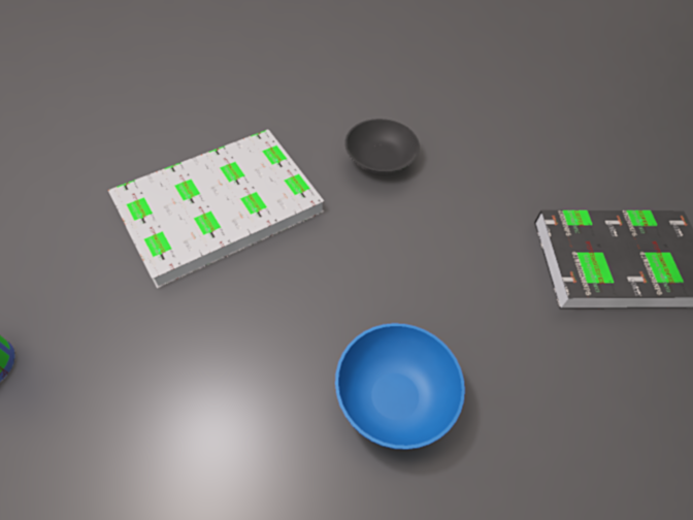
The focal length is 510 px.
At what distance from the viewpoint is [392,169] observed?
2.397 ft

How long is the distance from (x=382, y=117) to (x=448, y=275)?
31.7 centimetres

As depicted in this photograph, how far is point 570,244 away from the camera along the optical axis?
0.667m

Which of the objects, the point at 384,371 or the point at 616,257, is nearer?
the point at 384,371

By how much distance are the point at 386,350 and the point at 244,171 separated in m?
0.330

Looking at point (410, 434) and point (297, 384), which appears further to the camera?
point (297, 384)

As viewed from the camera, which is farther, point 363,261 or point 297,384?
point 363,261

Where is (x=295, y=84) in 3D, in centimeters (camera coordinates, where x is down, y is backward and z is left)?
(-30.3, -87.6, 8.8)

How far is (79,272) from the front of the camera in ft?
2.132

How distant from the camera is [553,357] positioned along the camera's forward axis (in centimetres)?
60.6

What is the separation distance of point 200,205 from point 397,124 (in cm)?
32.4

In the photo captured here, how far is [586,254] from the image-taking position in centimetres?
65.8

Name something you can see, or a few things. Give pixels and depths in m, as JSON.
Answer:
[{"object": "book", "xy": [215, 205], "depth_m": 0.688}, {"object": "bowl", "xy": [399, 386], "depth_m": 0.575}]

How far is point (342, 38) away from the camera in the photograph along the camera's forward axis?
956 millimetres

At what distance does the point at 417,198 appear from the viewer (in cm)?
73.9

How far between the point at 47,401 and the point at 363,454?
13.68 inches

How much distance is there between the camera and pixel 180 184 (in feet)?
2.322

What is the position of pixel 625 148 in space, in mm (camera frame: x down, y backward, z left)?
(-182, -815, -452)
